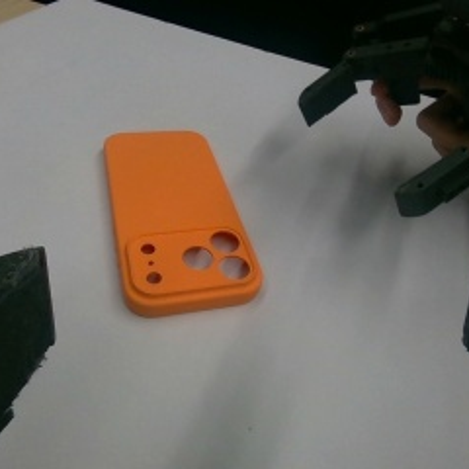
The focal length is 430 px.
How wide is the case, so I know how far to open the claw, in cm? Digits only.
7.5

Camera distance of the case, in cm? Digits only.
25.1

